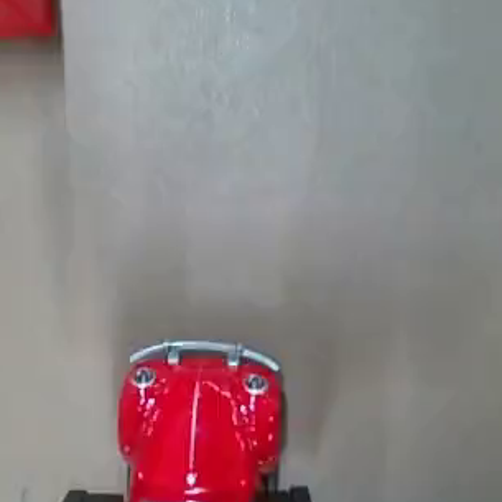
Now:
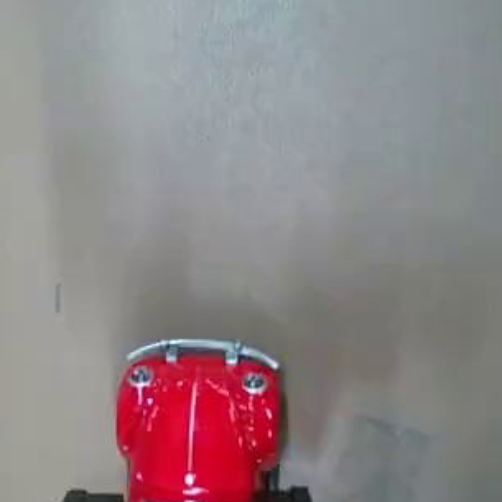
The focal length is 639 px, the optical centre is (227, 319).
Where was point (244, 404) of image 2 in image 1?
moved
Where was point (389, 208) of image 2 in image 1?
[331, 435]
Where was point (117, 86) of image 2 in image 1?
[81, 315]
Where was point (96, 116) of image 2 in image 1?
[60, 340]
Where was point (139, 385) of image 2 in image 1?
moved
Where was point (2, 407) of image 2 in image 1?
out of view
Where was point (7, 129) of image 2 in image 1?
out of view
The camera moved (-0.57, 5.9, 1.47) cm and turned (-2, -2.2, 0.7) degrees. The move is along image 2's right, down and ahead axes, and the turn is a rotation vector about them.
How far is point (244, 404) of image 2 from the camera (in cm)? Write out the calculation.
Match in image 1: it moved, so can't triangulate
Depth ≈ 15.4 cm
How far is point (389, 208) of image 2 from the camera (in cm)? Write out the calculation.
Match in image 1: (331, 435)
Lens distortion: small
Without the rotation = (331, 435) rotated by (2, 2.2, -0.7) degrees = (357, 411)
Disparity in y = 411 − 208 = 203 px
Pixels from centre = 411 − 319 = 92 px
Depth = (focal length × move down − pixels from centre × move ahead) / disparity = (639 × 5.9 − 92 × 1.47) / 203 = (3770.1 − 135.24) / 203 = 3634.86 / 203 = 17.9 cm
